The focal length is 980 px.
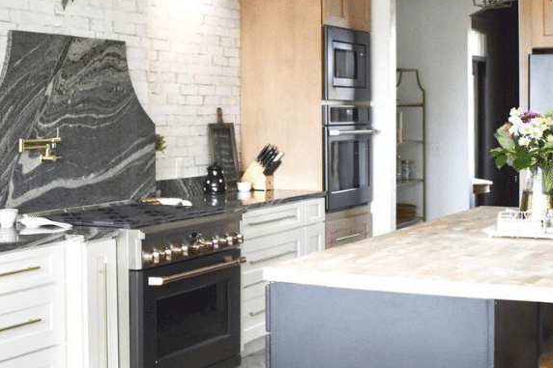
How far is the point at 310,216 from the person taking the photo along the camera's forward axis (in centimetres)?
657

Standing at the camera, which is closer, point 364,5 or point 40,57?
point 40,57

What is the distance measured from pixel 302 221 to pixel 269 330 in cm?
312

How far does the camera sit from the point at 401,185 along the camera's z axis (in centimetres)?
973

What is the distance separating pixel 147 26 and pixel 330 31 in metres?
1.58

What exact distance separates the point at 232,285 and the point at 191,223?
1.66 ft

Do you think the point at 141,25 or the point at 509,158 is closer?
the point at 509,158

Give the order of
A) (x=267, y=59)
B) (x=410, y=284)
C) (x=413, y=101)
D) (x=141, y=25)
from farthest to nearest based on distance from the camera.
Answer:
(x=413, y=101) → (x=267, y=59) → (x=141, y=25) → (x=410, y=284)

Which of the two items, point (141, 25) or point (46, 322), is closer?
point (46, 322)

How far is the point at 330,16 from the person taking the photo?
6.81m

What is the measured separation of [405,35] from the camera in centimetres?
1027

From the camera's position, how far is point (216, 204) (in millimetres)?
5617

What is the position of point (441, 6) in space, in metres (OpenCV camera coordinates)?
(1.67, -1.80, 9.99)

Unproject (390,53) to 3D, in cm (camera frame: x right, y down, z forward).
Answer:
(86, -99, 747)

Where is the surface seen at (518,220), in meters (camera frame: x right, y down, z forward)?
(1.04, 0.16, 4.25)

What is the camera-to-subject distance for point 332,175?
22.6 ft

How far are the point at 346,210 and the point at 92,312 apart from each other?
10.3 feet

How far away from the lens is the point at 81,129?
5.11m

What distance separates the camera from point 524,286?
9.59 ft

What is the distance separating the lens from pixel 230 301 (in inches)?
205

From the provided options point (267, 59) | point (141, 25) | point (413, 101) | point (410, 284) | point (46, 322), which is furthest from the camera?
point (413, 101)

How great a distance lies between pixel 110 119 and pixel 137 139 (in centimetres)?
28

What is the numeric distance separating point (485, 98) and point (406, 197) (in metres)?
1.87
